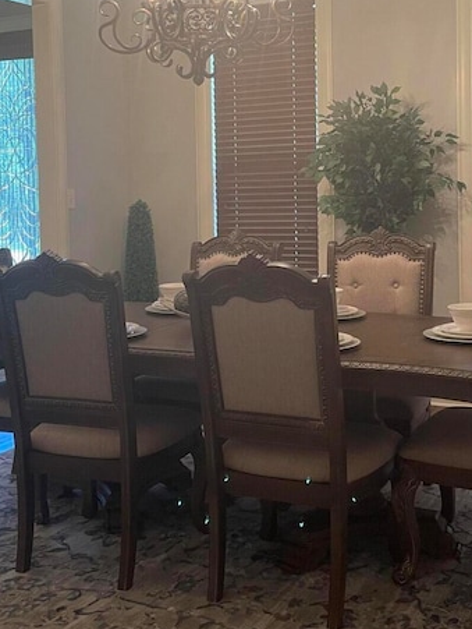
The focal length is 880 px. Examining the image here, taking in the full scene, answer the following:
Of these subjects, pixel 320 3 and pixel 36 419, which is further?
pixel 320 3

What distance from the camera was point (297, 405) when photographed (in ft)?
8.60

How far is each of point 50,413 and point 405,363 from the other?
1.20 metres

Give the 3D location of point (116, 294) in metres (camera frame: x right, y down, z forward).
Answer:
(-0.38, -0.06, 2.78)

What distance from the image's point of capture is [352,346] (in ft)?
9.58

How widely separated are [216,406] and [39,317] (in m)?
0.66

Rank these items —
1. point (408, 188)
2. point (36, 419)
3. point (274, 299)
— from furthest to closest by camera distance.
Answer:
point (408, 188) → point (36, 419) → point (274, 299)

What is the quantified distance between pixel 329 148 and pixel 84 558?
9.00 feet

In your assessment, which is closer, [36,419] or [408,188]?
[36,419]

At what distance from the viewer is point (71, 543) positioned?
11.1 ft

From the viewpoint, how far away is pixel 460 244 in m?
5.12

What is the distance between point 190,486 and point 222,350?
1.31 meters

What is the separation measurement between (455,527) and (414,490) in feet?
2.20

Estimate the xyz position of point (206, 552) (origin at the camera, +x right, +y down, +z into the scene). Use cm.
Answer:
(-10, 84, 323)

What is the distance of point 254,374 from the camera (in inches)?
105

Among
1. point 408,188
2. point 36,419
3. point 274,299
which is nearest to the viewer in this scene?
point 274,299

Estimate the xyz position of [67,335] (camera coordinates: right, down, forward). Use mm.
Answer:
(-549, 65, 2891)

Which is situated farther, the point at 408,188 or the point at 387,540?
the point at 408,188

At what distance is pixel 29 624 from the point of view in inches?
108

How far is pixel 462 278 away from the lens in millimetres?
5140

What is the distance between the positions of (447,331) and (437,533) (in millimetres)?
697

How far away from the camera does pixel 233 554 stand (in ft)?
10.5

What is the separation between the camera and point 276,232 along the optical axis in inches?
223
